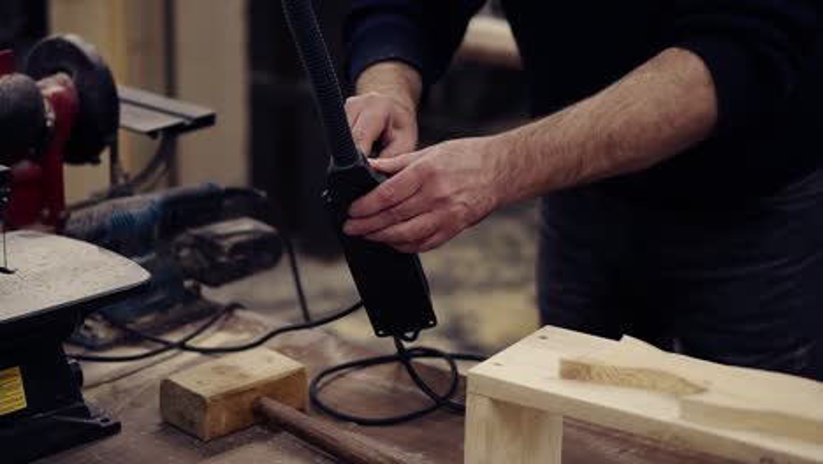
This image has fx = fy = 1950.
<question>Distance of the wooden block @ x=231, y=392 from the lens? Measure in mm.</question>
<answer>2352 millimeters</answer>
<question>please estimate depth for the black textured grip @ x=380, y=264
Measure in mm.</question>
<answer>2326 millimeters</answer>
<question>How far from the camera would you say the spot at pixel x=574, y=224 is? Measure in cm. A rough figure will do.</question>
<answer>293 centimeters</answer>
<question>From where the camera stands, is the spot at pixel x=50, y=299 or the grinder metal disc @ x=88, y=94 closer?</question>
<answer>the spot at pixel x=50, y=299</answer>
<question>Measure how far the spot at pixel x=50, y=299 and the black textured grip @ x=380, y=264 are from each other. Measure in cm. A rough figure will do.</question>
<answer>39 centimeters</answer>
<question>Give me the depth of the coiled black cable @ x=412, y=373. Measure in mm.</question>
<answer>2529 millimeters</answer>
